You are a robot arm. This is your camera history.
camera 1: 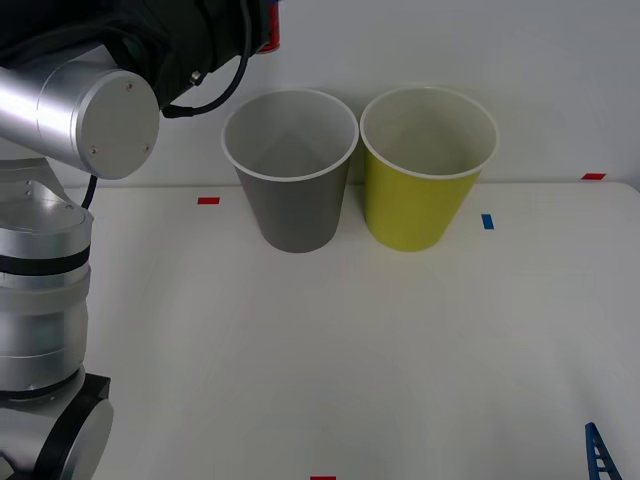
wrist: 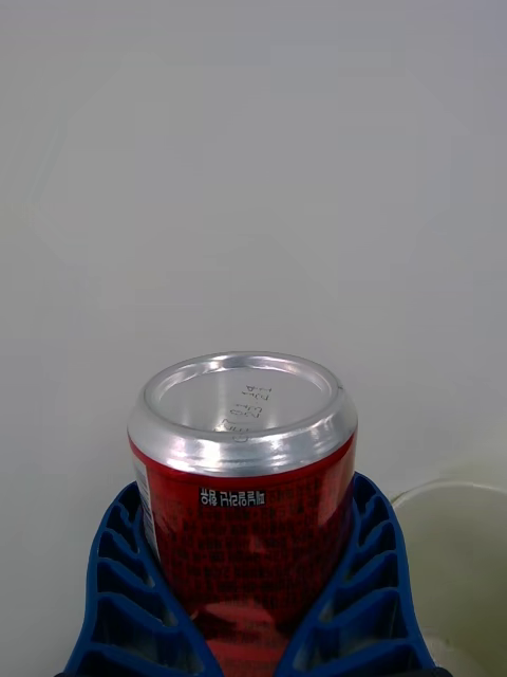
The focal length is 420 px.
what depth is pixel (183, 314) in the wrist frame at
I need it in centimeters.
22.9
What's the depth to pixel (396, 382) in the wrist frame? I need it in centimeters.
30.9
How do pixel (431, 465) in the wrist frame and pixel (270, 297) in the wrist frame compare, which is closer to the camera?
pixel (270, 297) in the wrist frame
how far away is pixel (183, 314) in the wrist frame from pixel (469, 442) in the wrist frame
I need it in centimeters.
29.1
